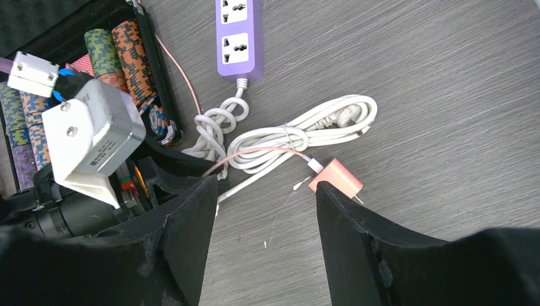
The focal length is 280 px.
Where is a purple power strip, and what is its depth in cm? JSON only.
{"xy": [239, 13], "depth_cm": 32.4}
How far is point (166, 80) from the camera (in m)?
0.376
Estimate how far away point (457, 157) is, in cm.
28.5
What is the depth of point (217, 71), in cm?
36.6
